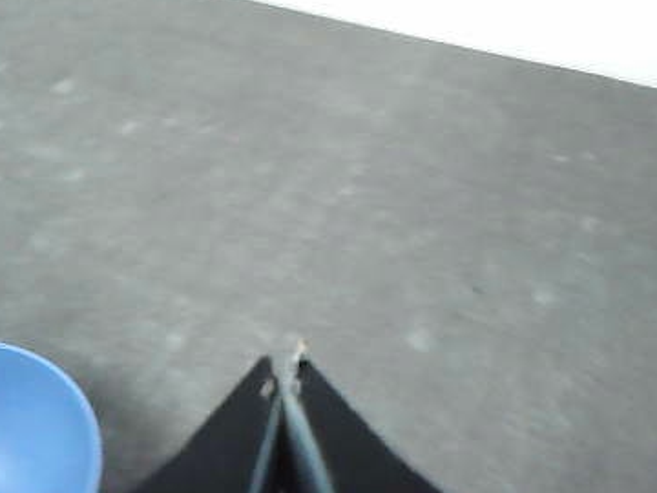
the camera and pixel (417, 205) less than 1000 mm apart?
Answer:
Yes.
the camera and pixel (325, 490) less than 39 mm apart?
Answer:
No.
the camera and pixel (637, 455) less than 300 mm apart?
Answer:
No.
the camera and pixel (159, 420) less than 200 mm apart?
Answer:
No.
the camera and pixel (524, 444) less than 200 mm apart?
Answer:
No.
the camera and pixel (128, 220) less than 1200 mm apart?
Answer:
Yes.
